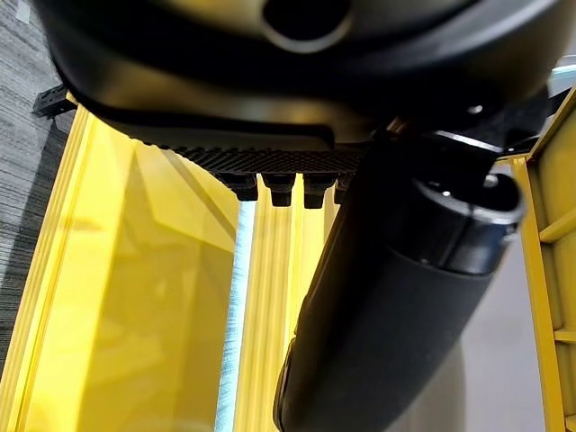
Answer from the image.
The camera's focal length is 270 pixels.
1. Looking at this photo, what's the depth of point column 533, row 156? Answer in a sentence.
The camera is separated from point column 533, row 156 by 0.582 m.
2. Let me know the depth of point column 427, row 262. Answer in a sentence.
Point column 427, row 262 sits 0.057 m from the camera.
3. Please report how much more distance separates the camera from point column 502, row 168 than from point column 485, row 272. Answer in a sentence.
The depth gap between point column 485, row 272 and the farther point column 502, row 168 is 0.556 m.
4. From this vantage point, how far off is point column 140, row 211? Answer in a sentence.
The camera is separated from point column 140, row 211 by 0.542 m.
5. Tell me how far into the scene point column 16, row 85 sits, measured from the camera. Answer in a sentence.
The distance from the camera to point column 16, row 85 is 0.507 m.
6. From point column 533, row 156, how far is point column 16, row 85? Answer in a sentence.
The segment joining point column 533, row 156 and point column 16, row 85 has a length of 1.053 m.
7. Checking: how far is point column 125, row 256 from my camera right now? Answer in a sentence.
In this image, the depth of point column 125, row 256 is roughly 0.508 m.
